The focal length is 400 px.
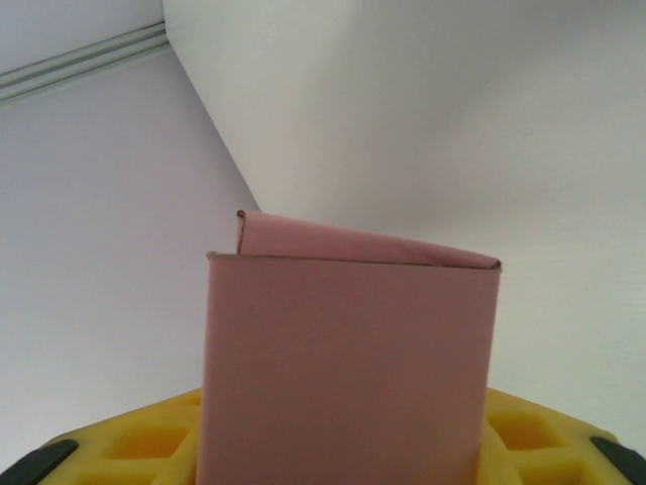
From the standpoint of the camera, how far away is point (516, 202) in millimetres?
204

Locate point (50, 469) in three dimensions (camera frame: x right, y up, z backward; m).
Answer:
(-0.039, -0.033, -0.056)

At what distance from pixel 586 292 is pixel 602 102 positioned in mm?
96

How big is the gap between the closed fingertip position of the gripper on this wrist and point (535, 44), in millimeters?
153

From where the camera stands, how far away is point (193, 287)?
751 millimetres

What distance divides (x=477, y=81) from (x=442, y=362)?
0.167 metres

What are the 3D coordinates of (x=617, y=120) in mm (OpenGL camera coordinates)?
(107, 44, -143)

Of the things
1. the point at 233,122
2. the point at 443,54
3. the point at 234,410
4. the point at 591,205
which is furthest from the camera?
the point at 233,122

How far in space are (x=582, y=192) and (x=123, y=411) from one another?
0.789m

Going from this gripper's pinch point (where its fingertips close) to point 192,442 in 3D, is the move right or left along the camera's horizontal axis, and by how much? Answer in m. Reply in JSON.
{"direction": "left", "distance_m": 0.022}

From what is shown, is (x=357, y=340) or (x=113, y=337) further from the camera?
(x=113, y=337)

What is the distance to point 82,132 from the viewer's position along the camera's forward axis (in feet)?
2.300

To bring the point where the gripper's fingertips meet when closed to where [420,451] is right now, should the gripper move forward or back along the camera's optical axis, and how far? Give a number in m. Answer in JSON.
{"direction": "back", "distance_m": 0.034}

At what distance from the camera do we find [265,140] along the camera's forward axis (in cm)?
51.5

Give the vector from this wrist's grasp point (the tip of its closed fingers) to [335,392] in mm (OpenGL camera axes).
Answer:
(1, 14, 36)

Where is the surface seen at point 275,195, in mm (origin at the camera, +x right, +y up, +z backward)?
(-77, 72, -617)

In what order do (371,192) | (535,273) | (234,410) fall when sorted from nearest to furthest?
(234,410) → (535,273) → (371,192)

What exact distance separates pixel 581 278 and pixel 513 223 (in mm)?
42

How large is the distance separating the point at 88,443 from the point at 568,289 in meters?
0.216

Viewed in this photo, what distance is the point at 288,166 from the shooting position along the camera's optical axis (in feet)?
1.611

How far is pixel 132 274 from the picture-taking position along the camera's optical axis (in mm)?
720

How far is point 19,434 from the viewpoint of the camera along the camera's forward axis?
0.660 meters

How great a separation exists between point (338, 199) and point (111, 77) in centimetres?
57.4

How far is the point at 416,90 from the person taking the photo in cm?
22.5

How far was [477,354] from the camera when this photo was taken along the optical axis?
0.061 meters

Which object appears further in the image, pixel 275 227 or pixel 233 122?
pixel 233 122

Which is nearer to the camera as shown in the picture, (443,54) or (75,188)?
(443,54)
